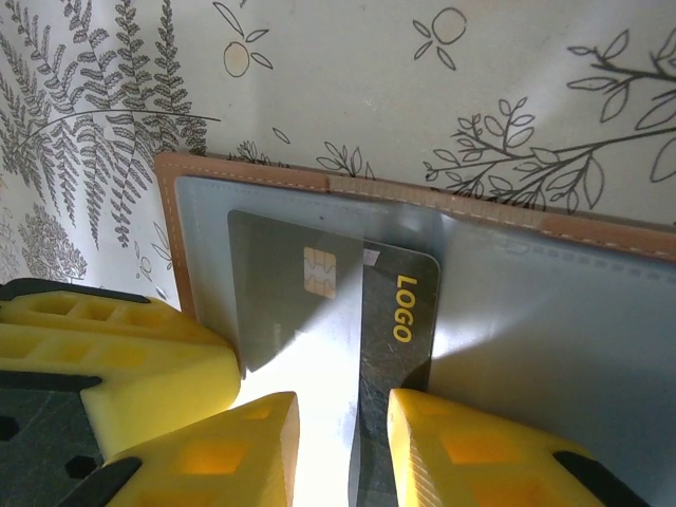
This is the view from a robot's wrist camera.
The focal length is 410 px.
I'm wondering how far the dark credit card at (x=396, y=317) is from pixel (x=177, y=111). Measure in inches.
3.3 inches
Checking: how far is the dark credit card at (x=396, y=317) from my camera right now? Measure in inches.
3.4 inches
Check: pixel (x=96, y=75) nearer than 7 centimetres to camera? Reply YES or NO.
NO
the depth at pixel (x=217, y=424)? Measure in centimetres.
7.5 centimetres
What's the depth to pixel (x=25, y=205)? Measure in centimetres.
20.2 centimetres
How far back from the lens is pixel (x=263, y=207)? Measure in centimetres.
10.0 centimetres
